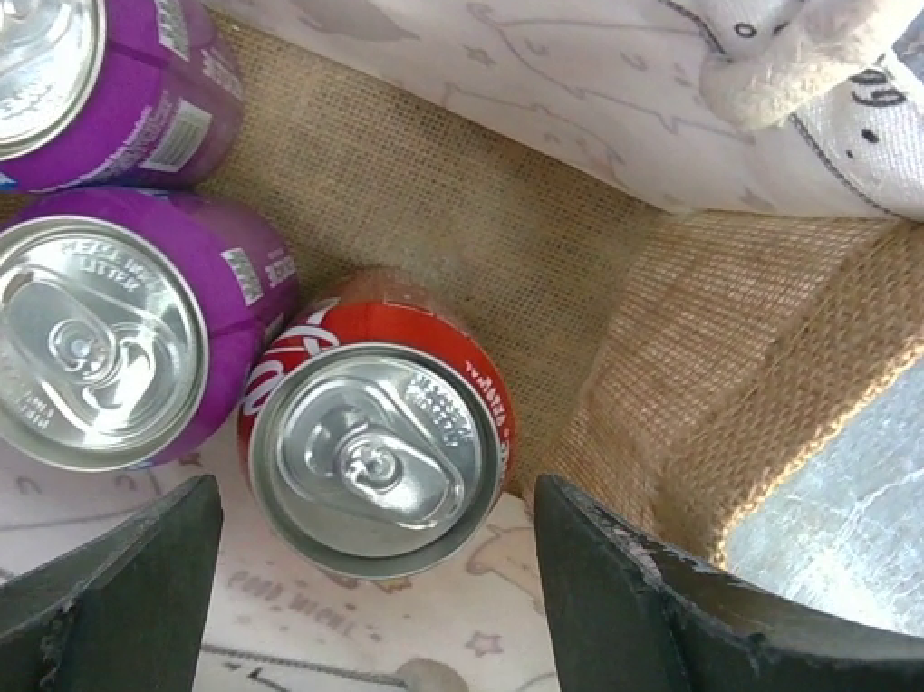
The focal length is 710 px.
1. What's the camera's distance to the bag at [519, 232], in metres?
0.246 meters
2. Would the gripper have to move left or right to meet the purple can at [111, 334]?
left
3. To grab the bag, do I steer left or right?
right
4. Please estimate the fingertips' distance from the red can at [379, 437]. I need it in metres.
0.010 meters
